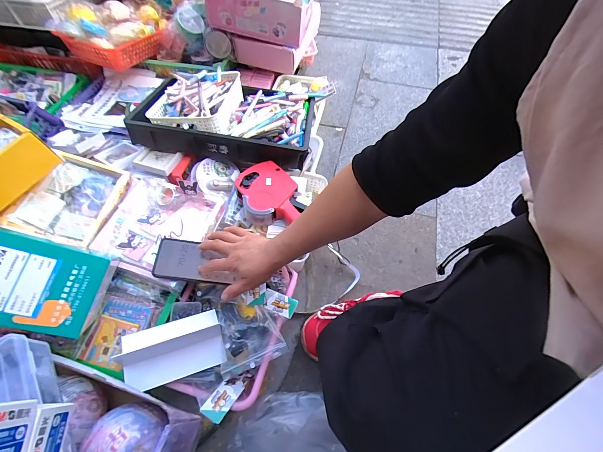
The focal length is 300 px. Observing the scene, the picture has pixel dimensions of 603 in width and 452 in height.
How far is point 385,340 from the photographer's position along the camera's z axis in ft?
0.810

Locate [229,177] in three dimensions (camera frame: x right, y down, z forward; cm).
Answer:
(-18.2, -12.2, 74.6)

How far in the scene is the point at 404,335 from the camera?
24.5 cm

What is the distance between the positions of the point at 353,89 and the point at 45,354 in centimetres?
108.5

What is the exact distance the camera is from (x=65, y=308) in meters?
0.433

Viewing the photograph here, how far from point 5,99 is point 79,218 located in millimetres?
482

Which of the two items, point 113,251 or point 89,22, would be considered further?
point 89,22

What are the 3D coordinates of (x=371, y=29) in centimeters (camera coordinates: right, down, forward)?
(30.5, -85.9, 128.5)

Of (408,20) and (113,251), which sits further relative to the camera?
(408,20)

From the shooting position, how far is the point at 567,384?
0.625 feet

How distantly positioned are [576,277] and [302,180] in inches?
23.56

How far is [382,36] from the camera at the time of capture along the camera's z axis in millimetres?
1262

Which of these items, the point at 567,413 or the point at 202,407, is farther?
the point at 202,407

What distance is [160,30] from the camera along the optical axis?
3.004 ft

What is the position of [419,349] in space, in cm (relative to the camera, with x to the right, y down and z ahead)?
(9.3, 9.7, 23.2)

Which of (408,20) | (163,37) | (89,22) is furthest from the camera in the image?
(408,20)

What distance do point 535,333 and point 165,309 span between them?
55.9 cm

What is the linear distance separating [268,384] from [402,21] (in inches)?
61.14

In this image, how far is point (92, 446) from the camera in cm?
31.1

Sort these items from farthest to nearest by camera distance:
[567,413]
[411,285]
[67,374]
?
1. [411,285]
2. [67,374]
3. [567,413]

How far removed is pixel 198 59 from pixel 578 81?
1.015 m

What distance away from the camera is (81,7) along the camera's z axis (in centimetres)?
80.0

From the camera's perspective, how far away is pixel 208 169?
0.736 m
